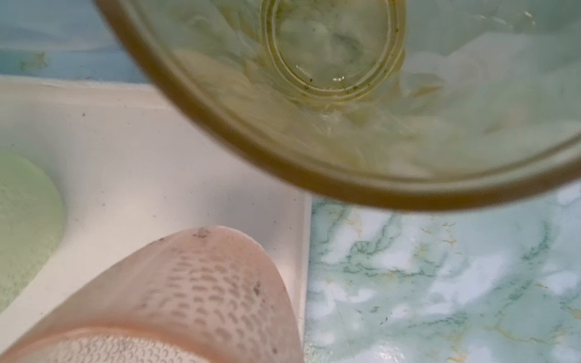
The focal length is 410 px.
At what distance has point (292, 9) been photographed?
0.576 feet

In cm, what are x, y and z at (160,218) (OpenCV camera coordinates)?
(-5.8, 1.6, 18.6)

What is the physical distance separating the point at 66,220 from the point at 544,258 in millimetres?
221

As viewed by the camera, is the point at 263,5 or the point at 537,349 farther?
the point at 537,349

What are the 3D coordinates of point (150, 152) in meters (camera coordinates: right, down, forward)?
(-0.060, -0.012, 0.181)

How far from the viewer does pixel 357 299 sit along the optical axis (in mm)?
196

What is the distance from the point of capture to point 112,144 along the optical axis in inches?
7.13

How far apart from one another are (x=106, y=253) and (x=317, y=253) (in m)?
0.097

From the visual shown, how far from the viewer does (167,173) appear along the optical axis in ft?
0.599

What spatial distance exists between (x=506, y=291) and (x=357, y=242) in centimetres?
7.5

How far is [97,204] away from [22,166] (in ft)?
0.105

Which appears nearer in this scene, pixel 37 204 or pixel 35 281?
pixel 37 204

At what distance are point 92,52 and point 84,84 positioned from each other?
0.016 m

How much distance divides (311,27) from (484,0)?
0.073 m

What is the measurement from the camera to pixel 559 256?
7.55 inches

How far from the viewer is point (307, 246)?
0.192m

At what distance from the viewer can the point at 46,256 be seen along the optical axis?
177mm

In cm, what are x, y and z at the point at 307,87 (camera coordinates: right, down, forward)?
(0.8, -3.8, 17.9)

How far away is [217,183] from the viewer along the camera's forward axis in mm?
184

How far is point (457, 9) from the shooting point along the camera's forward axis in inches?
6.90
